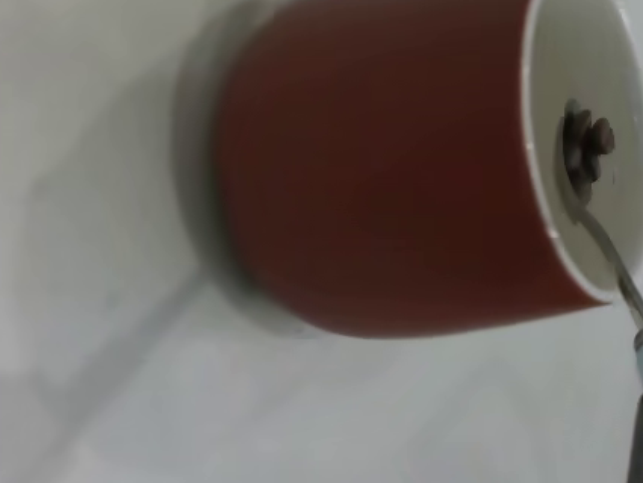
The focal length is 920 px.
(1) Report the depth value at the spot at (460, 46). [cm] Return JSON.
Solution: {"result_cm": 19.4}
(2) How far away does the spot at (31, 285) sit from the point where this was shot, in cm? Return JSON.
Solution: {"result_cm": 20.1}
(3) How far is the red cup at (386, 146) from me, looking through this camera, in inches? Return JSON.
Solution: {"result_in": 7.8}
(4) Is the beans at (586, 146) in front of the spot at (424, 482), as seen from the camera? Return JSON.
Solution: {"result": true}
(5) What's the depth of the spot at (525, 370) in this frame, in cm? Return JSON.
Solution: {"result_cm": 38.5}
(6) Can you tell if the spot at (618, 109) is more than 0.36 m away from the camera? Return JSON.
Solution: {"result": false}
